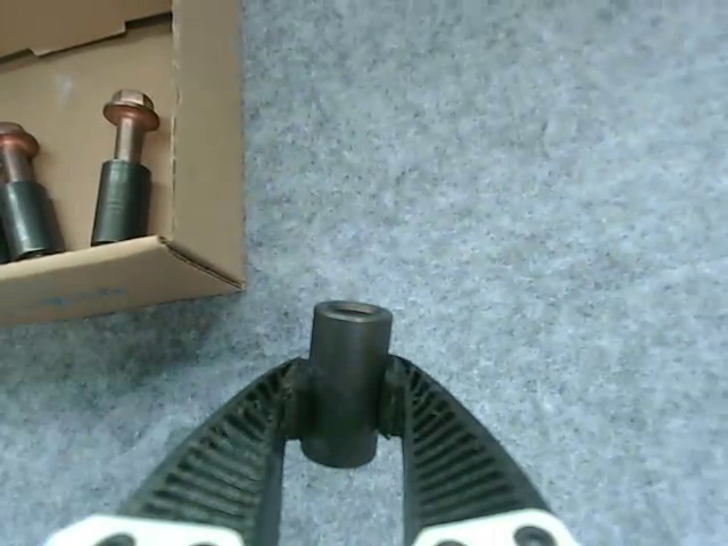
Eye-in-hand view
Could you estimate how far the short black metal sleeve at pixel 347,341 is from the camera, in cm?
11.5 centimeters.
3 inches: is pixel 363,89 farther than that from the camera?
Yes.
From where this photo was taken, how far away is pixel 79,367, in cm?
19.9 centimeters.
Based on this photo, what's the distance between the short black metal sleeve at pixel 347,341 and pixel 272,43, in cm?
16.2 centimeters.
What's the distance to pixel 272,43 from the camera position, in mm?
223 millimeters.
